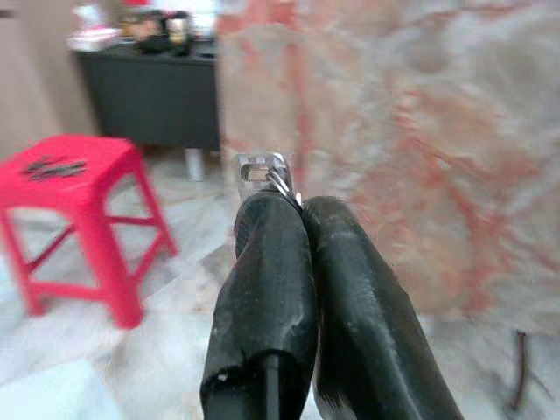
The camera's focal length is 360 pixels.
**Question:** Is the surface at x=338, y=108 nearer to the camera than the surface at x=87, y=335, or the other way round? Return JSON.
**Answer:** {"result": "surface at x=338, y=108"}

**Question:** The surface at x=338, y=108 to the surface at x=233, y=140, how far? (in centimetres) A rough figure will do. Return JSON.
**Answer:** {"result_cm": 19}

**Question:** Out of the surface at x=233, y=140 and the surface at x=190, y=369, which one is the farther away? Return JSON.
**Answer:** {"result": "surface at x=190, y=369"}

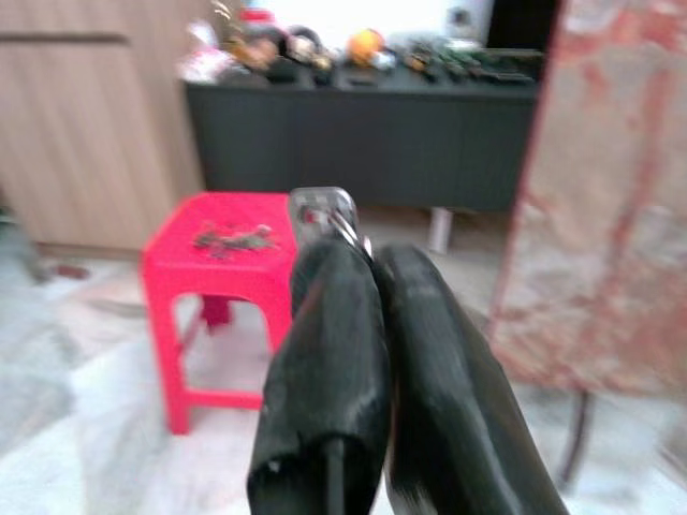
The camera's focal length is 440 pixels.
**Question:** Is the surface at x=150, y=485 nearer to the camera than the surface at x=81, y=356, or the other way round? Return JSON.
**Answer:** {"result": "surface at x=150, y=485"}

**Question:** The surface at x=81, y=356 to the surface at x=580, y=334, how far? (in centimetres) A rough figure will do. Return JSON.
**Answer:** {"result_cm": 114}

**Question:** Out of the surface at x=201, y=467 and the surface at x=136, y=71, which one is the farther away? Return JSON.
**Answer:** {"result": "surface at x=136, y=71"}

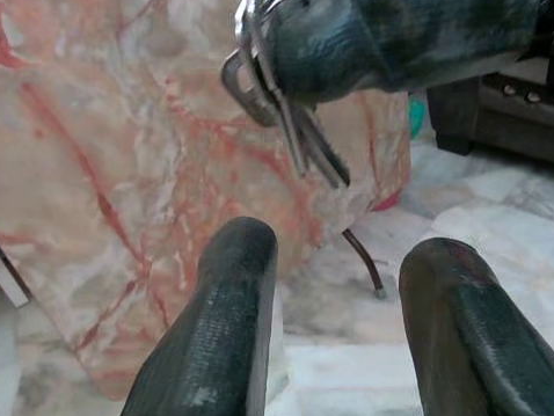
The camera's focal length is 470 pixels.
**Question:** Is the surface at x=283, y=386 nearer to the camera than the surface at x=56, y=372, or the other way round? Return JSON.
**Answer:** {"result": "surface at x=283, y=386"}

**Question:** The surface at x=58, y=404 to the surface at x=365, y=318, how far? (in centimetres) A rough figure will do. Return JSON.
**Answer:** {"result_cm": 74}

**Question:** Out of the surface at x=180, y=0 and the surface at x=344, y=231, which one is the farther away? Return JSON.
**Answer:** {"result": "surface at x=344, y=231"}

